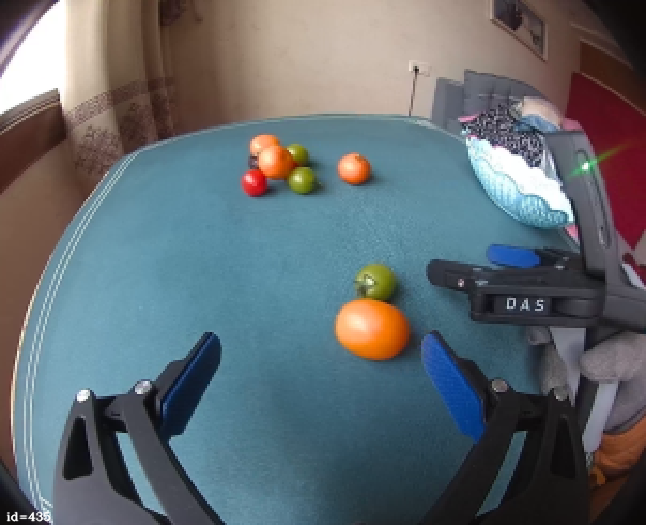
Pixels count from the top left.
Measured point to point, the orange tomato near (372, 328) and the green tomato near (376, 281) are 1.7 in apart.
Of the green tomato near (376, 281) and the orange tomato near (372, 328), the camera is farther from the green tomato.
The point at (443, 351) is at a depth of 3.5 in.
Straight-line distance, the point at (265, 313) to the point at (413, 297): 4.2 in.
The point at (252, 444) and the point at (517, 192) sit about 13.0 in from each other.
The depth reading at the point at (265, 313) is 6.4 in.
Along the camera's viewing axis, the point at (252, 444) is 4.1 in out.
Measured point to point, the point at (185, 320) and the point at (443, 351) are 6.2 in apart.
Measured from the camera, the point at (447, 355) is 3.4 in away.
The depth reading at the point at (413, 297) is 7.0 in.
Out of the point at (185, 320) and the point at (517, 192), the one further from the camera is the point at (517, 192).
